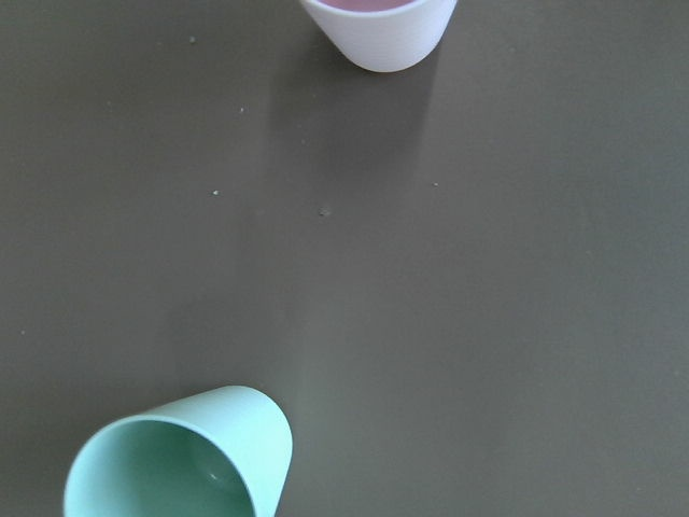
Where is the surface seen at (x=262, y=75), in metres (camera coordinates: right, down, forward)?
(-0.043, -0.093, 0.254)

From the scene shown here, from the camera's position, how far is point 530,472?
23.7 cm

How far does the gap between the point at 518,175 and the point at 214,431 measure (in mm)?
174

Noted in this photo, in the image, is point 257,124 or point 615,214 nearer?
point 615,214

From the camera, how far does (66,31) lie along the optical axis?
27.1 cm

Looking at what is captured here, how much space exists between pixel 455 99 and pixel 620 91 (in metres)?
0.074

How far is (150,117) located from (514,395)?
0.764ft

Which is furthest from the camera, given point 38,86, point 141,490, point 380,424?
point 38,86

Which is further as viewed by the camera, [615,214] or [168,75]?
[168,75]

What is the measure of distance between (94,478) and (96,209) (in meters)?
0.140

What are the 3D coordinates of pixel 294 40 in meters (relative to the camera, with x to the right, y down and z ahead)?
(-0.026, -0.109, 0.252)

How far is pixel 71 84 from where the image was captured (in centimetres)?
27.1

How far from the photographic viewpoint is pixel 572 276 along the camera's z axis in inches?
9.16

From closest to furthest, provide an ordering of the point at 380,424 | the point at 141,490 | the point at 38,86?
the point at 141,490 → the point at 380,424 → the point at 38,86

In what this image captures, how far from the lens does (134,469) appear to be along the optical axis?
21.7cm

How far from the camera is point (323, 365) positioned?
9.92 inches

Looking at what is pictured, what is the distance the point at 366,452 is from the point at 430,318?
0.075m

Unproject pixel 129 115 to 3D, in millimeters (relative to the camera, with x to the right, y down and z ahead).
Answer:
(-116, -75, 266)

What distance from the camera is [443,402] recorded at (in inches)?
9.55

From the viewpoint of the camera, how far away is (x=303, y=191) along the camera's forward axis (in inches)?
9.92

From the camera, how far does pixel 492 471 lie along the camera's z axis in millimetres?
240

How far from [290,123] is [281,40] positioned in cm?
4.2
